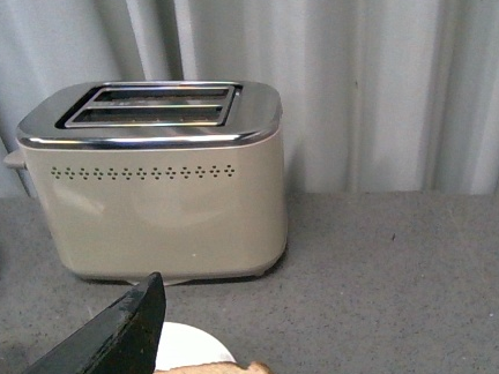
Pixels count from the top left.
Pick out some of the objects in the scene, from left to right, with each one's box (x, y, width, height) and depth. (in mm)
- beige toaster: [7, 81, 279, 203], 430 mm
- white plate: [156, 322, 80, 49], 425 mm

